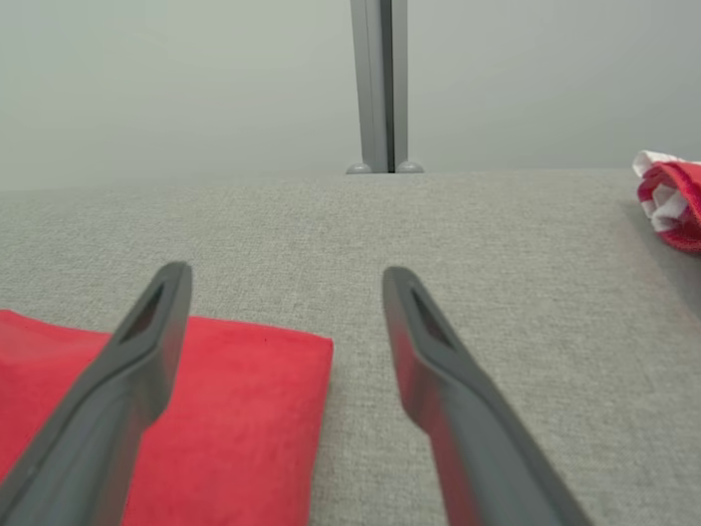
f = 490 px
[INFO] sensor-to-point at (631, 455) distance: 181 mm
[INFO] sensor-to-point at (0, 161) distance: 800 mm
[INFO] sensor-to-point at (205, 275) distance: 287 mm
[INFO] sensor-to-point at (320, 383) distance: 186 mm
